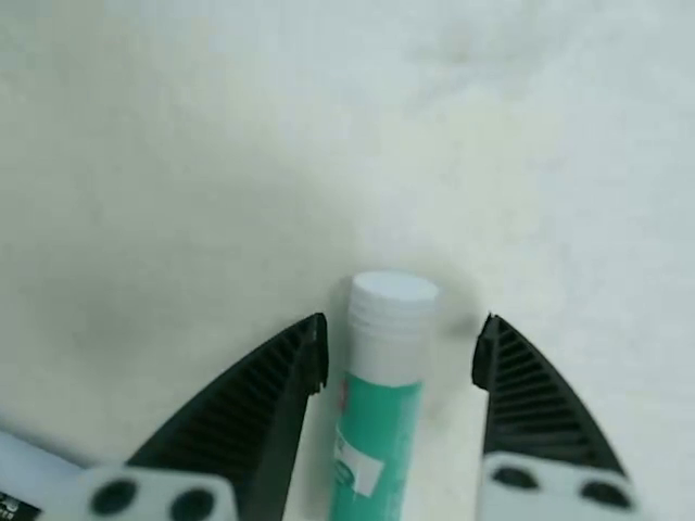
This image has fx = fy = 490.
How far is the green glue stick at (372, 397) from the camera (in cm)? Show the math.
Actual span ≈ 2.0 cm
Edge pixels: (344, 394), (419, 403)
Apparent span = √((419 - 344)² + (403 - 394)²) = 76 px
Depth = focal length × actual span / apparent span = 490 × 2.0 / 76 = 12.9 cm
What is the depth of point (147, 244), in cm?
13.5
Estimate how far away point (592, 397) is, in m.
0.153
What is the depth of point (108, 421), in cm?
14.6
